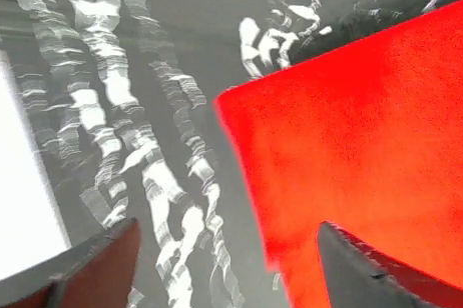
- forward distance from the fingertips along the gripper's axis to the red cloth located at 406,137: 2.6 in
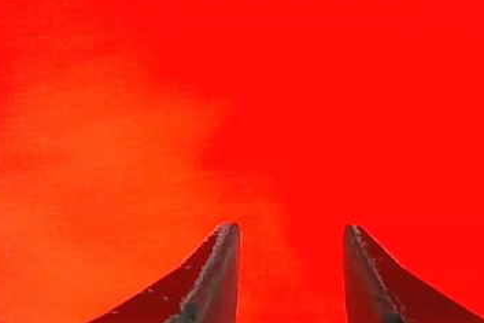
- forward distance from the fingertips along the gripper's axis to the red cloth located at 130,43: 2.6 in
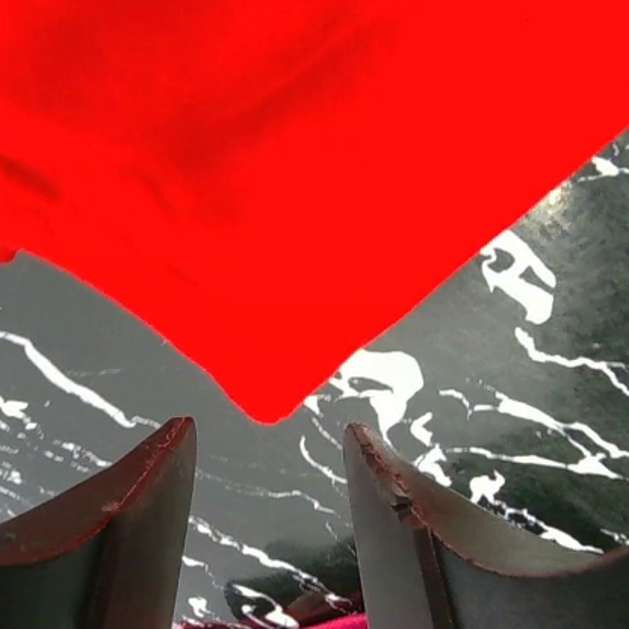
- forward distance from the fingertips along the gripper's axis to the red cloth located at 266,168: 1.6 in
